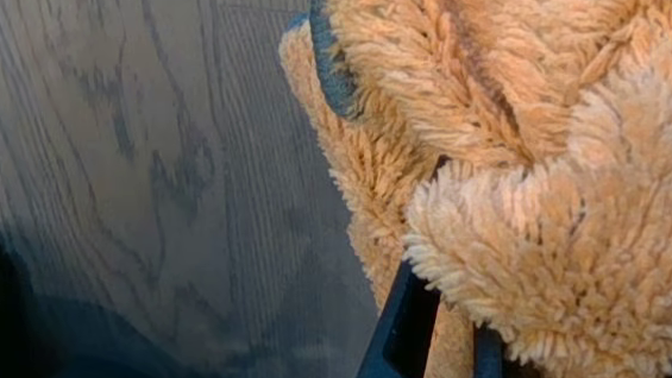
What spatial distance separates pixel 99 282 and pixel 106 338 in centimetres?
4.5

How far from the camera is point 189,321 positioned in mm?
497

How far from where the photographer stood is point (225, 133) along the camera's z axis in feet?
1.440

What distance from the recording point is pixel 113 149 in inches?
18.08

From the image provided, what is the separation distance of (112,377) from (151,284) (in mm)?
68

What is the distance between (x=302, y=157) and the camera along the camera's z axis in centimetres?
42.9

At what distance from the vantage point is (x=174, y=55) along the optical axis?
43.1 cm

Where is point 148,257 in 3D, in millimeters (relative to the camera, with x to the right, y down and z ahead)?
(-106, 40, 483)

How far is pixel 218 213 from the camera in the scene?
458 mm

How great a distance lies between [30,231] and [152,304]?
8.2 centimetres

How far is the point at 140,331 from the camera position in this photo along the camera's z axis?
514mm

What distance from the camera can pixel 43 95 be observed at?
0.455 m

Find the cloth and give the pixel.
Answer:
[545,38]

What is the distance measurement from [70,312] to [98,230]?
7.0cm

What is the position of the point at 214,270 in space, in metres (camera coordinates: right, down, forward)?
(-0.067, 0.048, 0.475)
